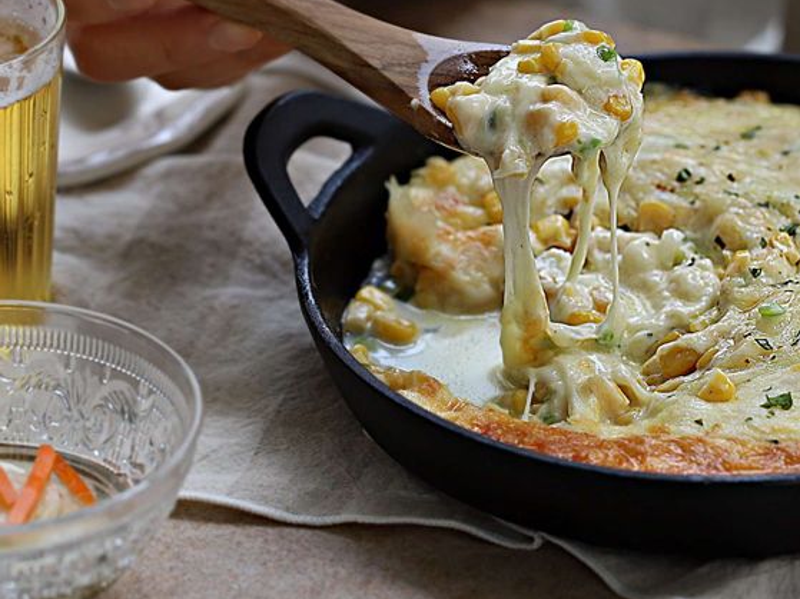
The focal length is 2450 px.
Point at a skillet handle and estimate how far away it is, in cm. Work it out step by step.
Location: (289, 139)
Endpoints: (265, 205), (337, 97)
Span in pixels = √((337 - 265)² + (205 - 97)²) = 130 px
Physical span ≈ 3.8 cm
Depth = focal length × physical span / span in pixels = 2450 × 3.8 / 130 = 71.6 cm
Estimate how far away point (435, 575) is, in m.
0.618
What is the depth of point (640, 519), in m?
0.601
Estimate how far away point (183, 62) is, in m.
0.784
